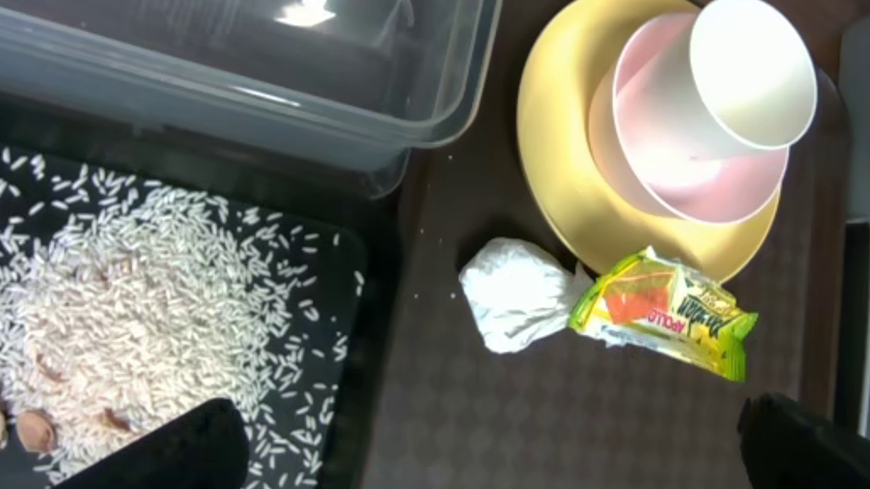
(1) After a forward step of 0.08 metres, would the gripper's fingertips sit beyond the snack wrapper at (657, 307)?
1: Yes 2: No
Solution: 2
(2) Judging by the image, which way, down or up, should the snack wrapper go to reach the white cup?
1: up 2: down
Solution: 1
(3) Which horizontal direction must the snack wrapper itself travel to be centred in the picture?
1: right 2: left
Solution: 2
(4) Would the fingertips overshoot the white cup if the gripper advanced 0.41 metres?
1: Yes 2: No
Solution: 1
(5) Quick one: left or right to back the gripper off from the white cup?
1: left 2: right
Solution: 1
